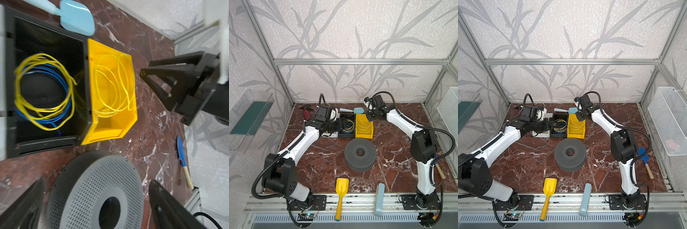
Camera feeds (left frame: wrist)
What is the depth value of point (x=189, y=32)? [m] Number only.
0.687
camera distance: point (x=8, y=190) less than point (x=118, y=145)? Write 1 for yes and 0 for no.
1
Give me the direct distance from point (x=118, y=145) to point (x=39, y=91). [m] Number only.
0.235
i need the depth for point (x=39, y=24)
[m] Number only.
0.165
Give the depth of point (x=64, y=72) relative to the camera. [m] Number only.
0.232
